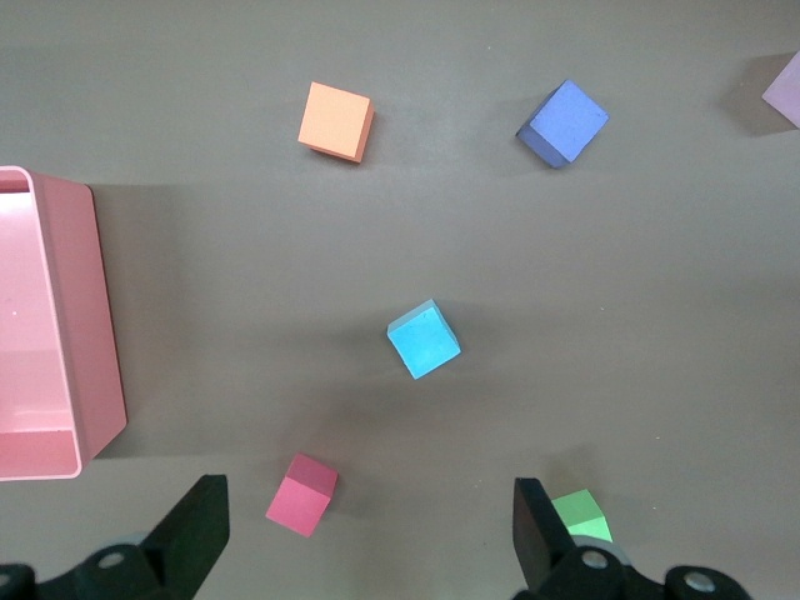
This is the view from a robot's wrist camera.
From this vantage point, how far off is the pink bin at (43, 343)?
585 mm.

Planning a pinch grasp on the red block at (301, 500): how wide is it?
58 mm.

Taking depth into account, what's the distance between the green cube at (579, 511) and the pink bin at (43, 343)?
684 mm.

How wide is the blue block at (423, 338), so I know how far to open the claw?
58 mm.

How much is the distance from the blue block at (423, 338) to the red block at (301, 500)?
241 mm.

